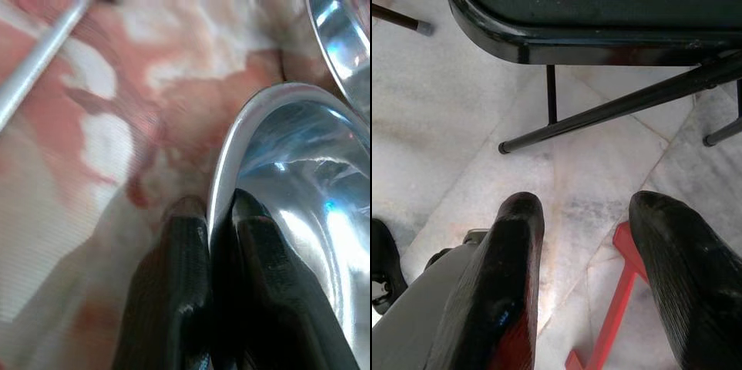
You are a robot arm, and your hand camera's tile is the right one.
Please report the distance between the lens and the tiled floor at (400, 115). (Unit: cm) Roughly 63.0cm
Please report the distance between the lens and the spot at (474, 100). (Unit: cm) Roughly 64.0cm
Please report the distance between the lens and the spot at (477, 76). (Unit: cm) Roughly 64.1cm
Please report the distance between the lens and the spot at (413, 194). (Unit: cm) Roughly 63.1cm
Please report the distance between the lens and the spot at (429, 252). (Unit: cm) Roughly 63.3cm
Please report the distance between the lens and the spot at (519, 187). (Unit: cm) Roughly 64.4cm
